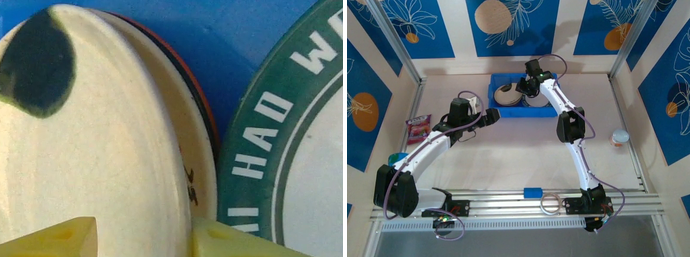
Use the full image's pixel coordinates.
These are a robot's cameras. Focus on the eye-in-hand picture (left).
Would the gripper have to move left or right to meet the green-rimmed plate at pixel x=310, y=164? Right.
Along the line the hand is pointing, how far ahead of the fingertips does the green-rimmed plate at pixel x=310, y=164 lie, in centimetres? 2.5 centimetres.
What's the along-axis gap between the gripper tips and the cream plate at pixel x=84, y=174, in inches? 1.7 inches.
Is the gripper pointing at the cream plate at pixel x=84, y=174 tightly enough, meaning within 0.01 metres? No.
